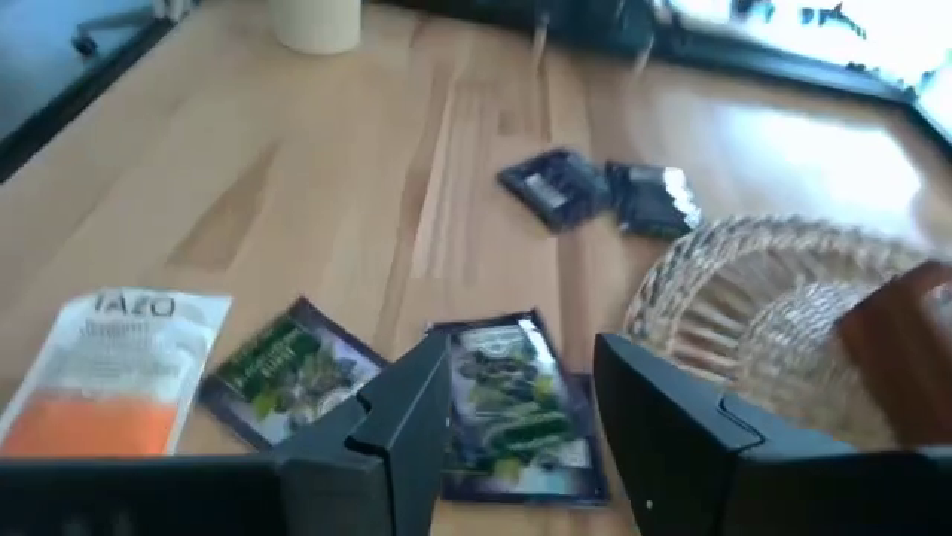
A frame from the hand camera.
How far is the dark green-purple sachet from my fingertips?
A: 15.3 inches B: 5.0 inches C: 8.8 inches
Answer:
B
